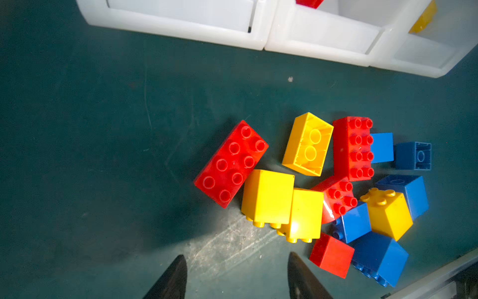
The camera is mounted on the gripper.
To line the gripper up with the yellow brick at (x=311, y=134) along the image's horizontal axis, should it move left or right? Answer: Right.
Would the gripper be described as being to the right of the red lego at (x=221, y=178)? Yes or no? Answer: Yes.
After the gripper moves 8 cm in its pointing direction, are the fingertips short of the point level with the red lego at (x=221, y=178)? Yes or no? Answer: No.
